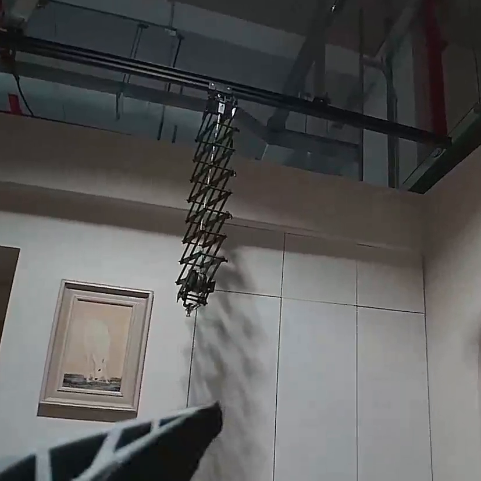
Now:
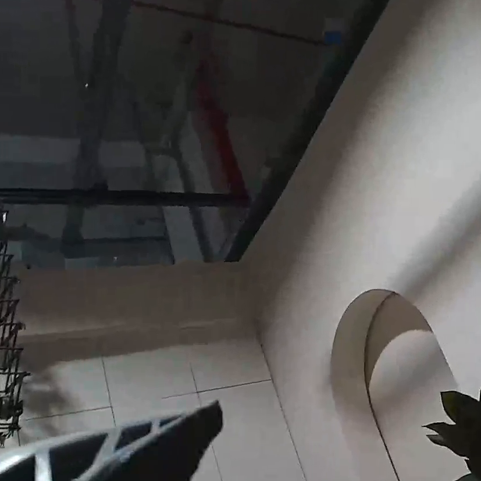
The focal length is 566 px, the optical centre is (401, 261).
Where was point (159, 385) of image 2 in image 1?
[326, 290]
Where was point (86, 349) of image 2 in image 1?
[271, 241]
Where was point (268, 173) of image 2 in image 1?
[474, 119]
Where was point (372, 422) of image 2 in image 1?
out of view
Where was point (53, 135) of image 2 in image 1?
[280, 29]
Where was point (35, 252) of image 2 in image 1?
[241, 132]
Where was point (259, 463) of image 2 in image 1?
[392, 386]
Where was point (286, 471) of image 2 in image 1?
[413, 402]
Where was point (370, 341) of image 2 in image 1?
out of view
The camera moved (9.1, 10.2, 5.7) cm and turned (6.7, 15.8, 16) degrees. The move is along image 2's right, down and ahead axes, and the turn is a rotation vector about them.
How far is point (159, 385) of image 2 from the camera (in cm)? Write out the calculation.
Same point in image 1: (326, 290)
Lens distortion: too large to triangulate
Estimated depth: about 261.6 cm
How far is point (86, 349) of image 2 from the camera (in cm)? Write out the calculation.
Same point in image 1: (271, 241)
Lens distortion: too large to triangulate
Estimated depth: about 253.4 cm
